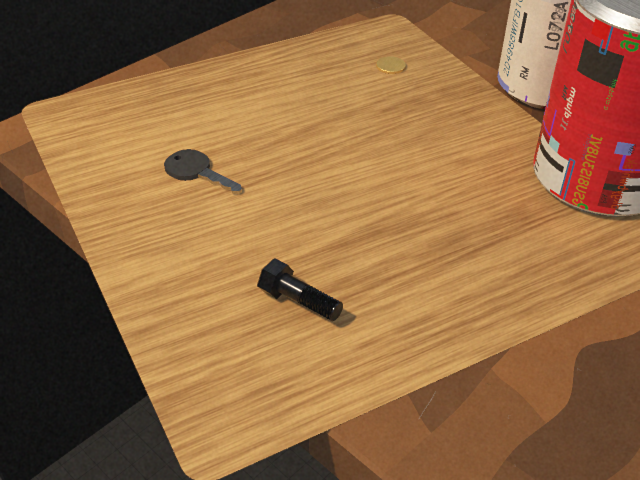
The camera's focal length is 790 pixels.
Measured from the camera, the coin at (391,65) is 0.525 m away.
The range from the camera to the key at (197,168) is 0.439 m.
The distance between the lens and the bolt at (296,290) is 0.360 m.
